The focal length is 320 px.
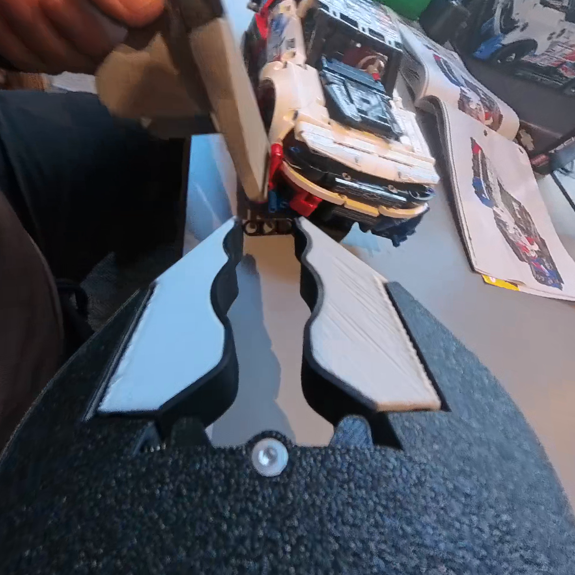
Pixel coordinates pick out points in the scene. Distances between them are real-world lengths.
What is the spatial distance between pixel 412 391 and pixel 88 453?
0.206 ft

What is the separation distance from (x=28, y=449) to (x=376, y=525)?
5.9 centimetres

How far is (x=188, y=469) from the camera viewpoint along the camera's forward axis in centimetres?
5.3

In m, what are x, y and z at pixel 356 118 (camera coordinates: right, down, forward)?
(0.040, -0.100, 0.178)

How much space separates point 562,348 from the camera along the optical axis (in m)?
0.317

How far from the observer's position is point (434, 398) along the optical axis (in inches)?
2.75

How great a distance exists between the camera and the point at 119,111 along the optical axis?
0.119 meters

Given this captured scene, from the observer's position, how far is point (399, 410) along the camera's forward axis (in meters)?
0.068

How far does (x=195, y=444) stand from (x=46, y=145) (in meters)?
0.350

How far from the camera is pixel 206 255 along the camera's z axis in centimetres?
10.6

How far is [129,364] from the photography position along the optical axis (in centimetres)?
7.2

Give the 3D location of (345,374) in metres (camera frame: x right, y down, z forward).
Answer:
(0.012, 0.018, 0.073)

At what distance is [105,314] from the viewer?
2.558ft

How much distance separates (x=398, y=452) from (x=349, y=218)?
154 millimetres

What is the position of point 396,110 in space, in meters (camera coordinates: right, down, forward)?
(0.079, -0.132, 0.225)

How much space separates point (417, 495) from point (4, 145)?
0.379m

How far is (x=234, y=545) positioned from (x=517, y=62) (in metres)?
0.723

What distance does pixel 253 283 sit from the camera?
193 millimetres
